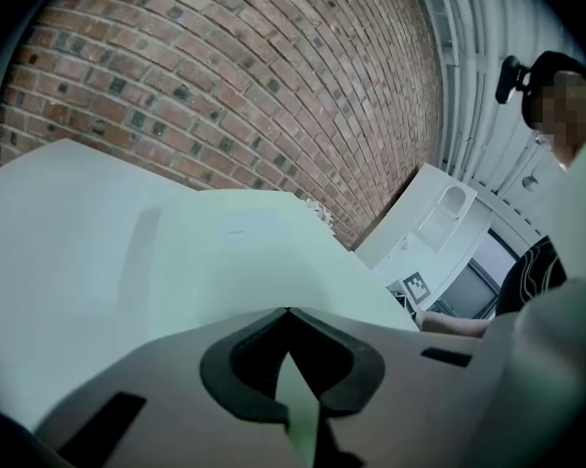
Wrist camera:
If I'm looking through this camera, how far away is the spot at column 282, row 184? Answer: About 601 millimetres
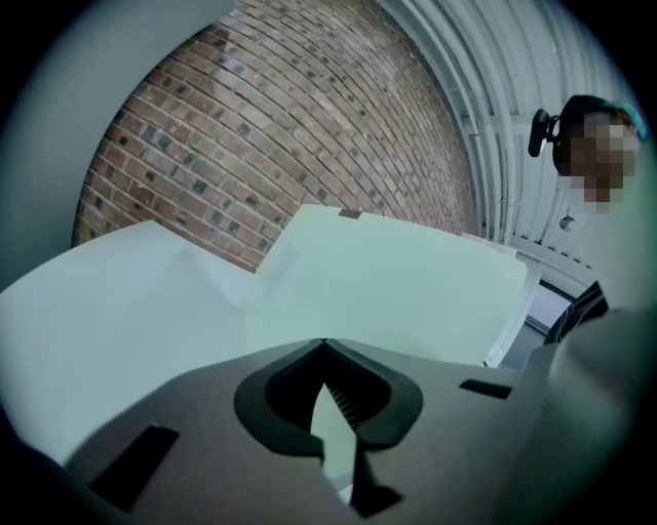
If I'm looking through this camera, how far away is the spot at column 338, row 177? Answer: About 587 millimetres
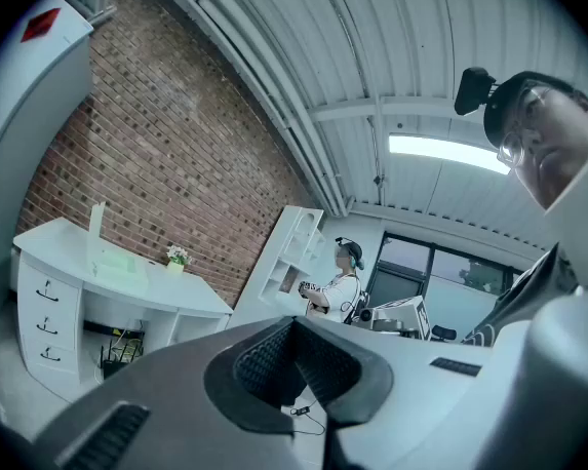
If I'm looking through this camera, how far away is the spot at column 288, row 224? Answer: About 1815 millimetres
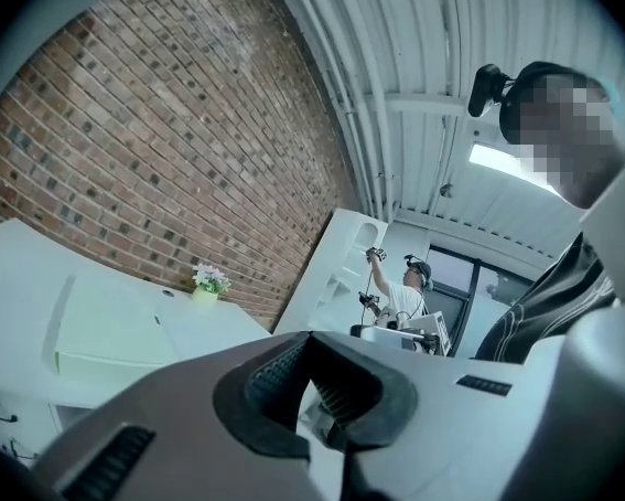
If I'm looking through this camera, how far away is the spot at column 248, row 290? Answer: About 1128 millimetres
